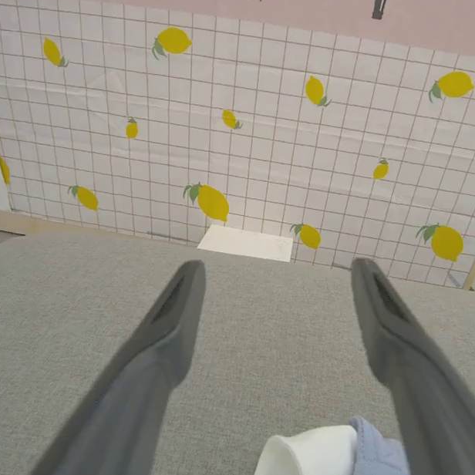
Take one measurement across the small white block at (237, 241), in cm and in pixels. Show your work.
Actual span ≈ 21.6 cm
Endpoints: (204, 236), (291, 250)
Apparent span = √((291 - 204)² + (250 - 236)²) = 88 px
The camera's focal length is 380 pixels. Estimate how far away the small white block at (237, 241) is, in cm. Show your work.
Distance from the camera = focal length · actual span / apparent span = 380 · 21.6 / 88 = 93.3 cm
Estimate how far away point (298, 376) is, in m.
0.284
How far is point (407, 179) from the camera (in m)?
0.848
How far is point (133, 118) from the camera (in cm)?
85.5
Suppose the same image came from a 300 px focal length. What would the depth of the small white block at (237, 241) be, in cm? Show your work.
Distance from the camera = focal length · actual span / apparent span = 300 · 21.6 / 88 = 73.6 cm
